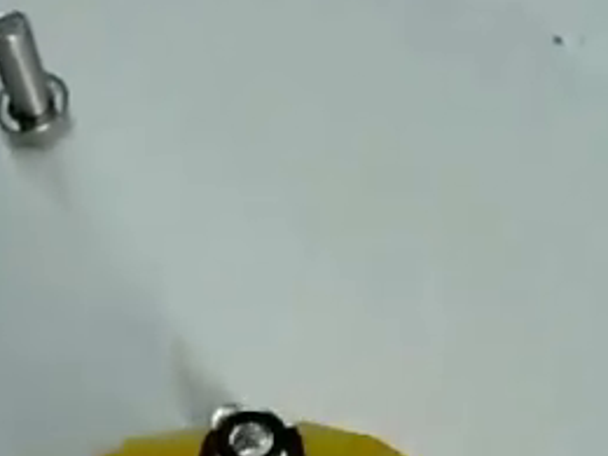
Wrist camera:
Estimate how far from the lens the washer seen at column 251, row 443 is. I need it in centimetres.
Depth: 12.2 centimetres.
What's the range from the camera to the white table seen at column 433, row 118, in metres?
Roughly 0.265 metres from the viewpoint.
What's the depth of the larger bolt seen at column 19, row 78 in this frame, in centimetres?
Looks like 17.2 centimetres.
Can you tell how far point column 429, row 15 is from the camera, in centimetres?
Roughly 30.4 centimetres.
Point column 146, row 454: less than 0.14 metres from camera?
Yes
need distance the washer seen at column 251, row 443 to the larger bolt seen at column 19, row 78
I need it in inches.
My estimate is 6.5 inches.
